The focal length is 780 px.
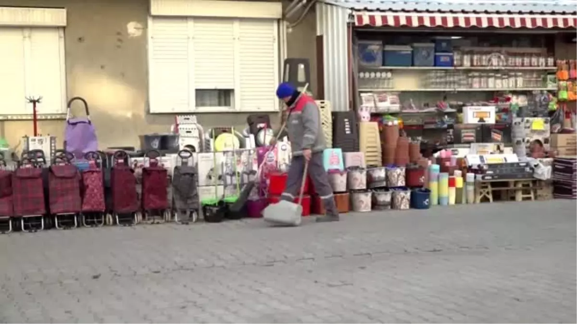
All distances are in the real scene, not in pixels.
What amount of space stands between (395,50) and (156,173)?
5.53m

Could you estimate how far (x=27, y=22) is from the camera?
12.4 metres

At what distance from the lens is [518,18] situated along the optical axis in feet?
45.5

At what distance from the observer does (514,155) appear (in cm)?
1372

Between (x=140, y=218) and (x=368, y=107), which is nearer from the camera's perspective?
(x=140, y=218)

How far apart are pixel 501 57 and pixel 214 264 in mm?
8898

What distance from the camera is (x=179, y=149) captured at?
12.1 m

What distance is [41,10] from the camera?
12.5m

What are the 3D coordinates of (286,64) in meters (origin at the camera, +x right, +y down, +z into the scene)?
(-0.03, -1.63, 13.00)

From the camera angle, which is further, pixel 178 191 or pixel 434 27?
pixel 434 27

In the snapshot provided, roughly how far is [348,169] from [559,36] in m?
6.16

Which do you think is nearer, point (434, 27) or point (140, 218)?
point (140, 218)

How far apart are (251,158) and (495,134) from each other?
491 centimetres

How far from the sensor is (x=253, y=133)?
42.0 ft

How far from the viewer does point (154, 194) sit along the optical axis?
11094 millimetres

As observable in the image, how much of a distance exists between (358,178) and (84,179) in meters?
4.12

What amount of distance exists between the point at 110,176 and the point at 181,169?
3.27ft

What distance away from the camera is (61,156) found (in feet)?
36.0

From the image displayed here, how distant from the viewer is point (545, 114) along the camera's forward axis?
15203mm

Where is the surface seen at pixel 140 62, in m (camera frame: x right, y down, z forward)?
(-2.46, -1.65, 13.04)

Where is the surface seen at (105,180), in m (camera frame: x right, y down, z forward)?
(-2.55, 0.25, 10.94)
